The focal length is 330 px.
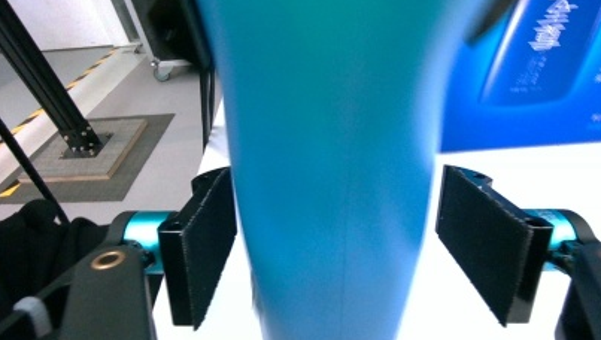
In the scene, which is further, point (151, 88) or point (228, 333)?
point (151, 88)

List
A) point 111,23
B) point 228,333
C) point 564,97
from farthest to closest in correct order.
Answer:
point 111,23, point 564,97, point 228,333

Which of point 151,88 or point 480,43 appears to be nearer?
point 480,43

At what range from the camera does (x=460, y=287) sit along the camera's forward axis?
19.2 cm

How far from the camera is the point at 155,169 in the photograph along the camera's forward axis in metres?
1.364

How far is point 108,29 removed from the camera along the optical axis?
253.5 centimetres

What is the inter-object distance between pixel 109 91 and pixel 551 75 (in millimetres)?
2248

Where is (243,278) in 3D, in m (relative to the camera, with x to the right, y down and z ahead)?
(-0.037, 0.070, 0.211)

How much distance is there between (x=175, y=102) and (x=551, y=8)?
1848 mm

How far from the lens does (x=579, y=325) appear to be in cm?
6.1

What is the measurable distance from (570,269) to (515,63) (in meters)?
0.210

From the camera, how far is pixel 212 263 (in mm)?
79

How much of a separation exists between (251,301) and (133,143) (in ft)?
5.059

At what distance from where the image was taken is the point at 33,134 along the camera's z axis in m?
1.647

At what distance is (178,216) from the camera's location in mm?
70

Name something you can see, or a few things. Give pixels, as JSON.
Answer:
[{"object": "bottle", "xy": [333, 169]}]

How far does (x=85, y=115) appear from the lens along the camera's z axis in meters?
1.787

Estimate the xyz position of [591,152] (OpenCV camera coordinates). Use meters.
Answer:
(0.240, -0.014, 0.264)
